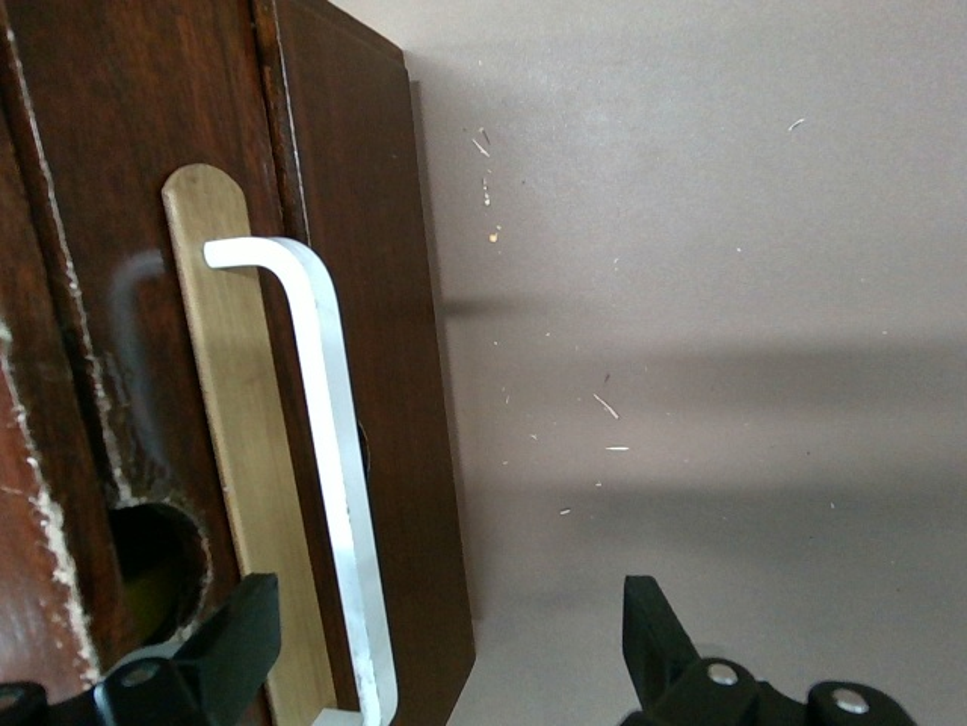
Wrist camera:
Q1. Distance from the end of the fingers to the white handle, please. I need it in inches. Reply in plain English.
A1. About 3.8 in.

